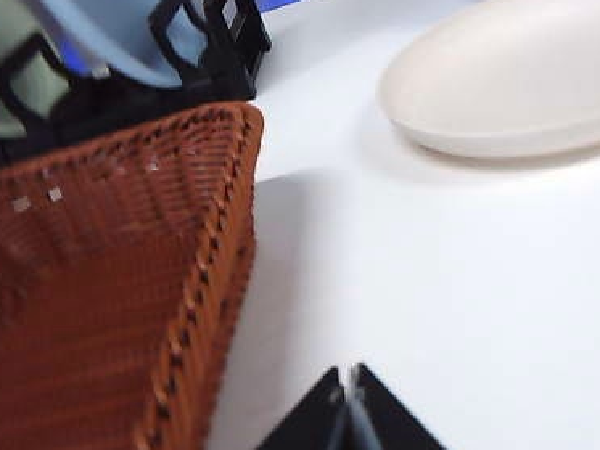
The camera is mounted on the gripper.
Q1. So is the basket at pixel (x=31, y=328) further from the camera than 20 centimetres, would you say? Reply YES or NO.
A1. YES

Q2. Need depth of the white oval plate at pixel (x=570, y=58) from the camera.
A2. roughly 43.7 centimetres

Q3. Camera-to-surface at (x=452, y=204) range?
A3. roughly 36.1 centimetres

Q4. If you stretched a string from the basket at pixel (x=31, y=328) straight to the white oval plate at pixel (x=570, y=58), how long would it be?
A4. roughly 34.9 centimetres

